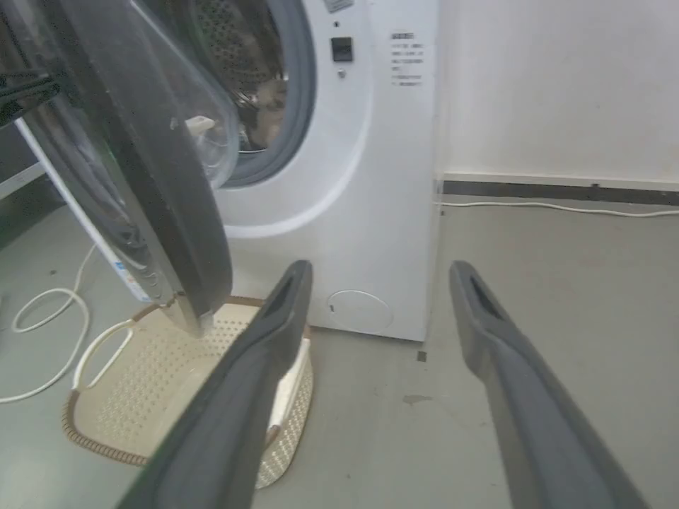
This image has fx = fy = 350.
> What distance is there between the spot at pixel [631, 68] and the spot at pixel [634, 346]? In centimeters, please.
58.4 cm
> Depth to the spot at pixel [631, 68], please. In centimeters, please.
About 66.0 cm.
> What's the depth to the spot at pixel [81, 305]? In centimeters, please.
About 83.8 cm.
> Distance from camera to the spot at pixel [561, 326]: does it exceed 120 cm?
nope
